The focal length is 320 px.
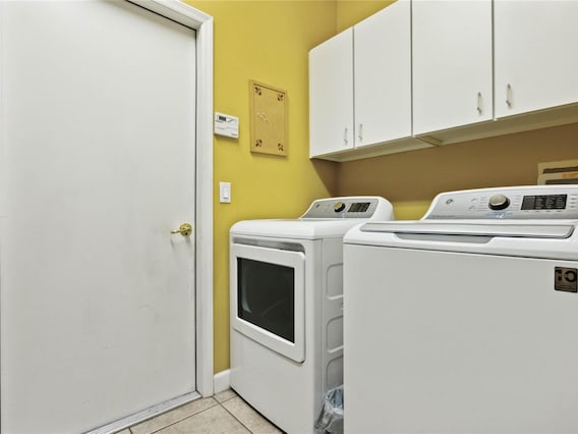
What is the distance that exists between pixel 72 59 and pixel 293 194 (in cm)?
131

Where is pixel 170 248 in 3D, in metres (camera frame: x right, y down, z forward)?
(-0.62, 0.16, 1.71)

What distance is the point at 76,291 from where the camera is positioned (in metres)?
1.45

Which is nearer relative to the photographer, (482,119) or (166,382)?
(482,119)

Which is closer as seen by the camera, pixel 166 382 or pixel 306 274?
pixel 306 274

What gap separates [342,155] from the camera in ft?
7.24

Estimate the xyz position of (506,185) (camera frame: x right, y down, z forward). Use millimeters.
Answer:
(1109, -159, 1598)

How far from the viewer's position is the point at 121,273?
5.14ft

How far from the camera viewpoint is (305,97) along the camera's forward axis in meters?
2.22

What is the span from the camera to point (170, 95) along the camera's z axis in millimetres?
1710

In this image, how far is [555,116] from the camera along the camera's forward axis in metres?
1.34

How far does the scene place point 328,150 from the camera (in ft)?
6.85

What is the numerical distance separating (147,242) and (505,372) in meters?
1.54

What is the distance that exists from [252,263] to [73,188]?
34.0 inches

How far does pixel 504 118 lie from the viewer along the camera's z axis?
4.38 ft

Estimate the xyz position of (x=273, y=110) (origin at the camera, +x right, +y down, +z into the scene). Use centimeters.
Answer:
(-10, -67, 202)

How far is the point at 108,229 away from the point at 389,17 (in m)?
1.78

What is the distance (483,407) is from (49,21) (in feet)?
6.81

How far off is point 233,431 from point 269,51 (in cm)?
207

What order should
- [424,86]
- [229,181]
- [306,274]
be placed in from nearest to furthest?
[306,274] → [424,86] → [229,181]

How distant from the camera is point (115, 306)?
5.08 ft

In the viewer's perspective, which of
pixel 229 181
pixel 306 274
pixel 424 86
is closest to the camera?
pixel 306 274

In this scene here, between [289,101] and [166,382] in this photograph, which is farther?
[289,101]
